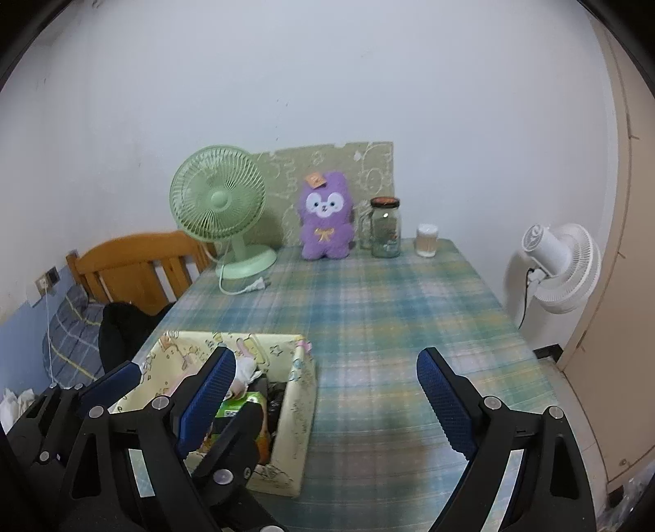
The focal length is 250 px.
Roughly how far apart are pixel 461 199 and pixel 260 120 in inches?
23.57

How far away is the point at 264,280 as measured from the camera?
1.891 ft

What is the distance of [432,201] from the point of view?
0.639 meters

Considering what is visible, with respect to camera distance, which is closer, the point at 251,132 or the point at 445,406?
the point at 445,406

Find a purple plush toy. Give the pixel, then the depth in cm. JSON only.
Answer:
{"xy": [326, 223], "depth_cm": 59.3}

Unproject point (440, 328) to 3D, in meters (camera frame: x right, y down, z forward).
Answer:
(0.189, 0.076, 0.378)

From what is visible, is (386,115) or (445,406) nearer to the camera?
(445,406)

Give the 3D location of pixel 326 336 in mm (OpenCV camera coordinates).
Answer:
(1, 87, 401)

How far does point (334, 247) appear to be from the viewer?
2.015 feet

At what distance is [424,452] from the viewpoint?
0.214m

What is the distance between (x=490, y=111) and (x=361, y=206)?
1.636 feet

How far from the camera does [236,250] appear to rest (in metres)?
0.628

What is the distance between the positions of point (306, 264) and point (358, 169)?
0.286 m

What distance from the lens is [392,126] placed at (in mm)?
545

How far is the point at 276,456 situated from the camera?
0.151 m

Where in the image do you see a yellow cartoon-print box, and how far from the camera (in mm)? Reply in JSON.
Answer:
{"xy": [302, 413], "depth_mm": 218}

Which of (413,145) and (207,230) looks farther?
(413,145)

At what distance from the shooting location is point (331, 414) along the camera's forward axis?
0.911ft

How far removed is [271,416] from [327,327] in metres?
0.212
